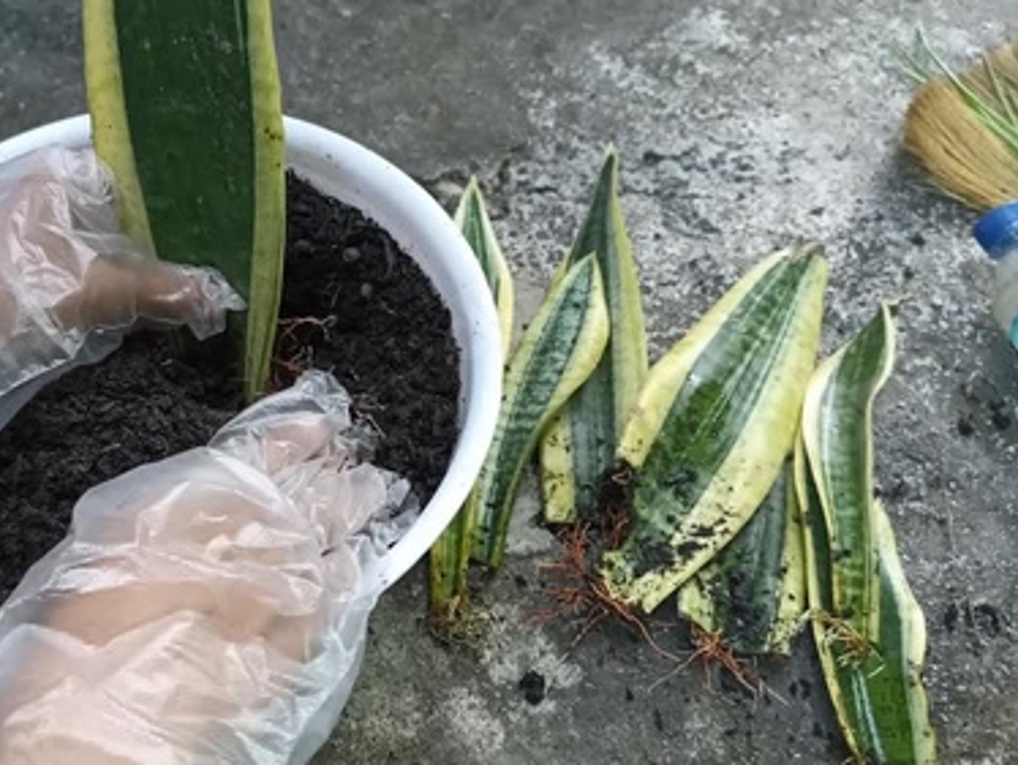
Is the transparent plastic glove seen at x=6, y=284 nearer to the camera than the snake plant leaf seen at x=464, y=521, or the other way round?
transparent plastic glove

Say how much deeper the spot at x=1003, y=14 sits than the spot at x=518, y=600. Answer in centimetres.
20

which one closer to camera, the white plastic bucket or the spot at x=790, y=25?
white plastic bucket

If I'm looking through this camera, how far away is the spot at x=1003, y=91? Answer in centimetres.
126

